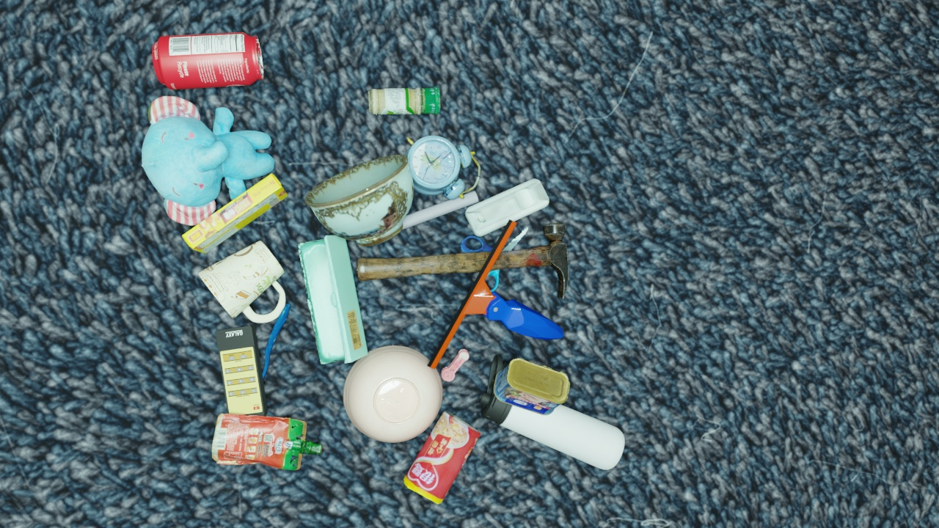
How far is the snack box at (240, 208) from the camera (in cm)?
97.6
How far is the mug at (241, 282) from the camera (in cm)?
98.4
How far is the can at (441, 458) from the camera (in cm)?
100.9
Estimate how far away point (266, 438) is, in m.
0.961
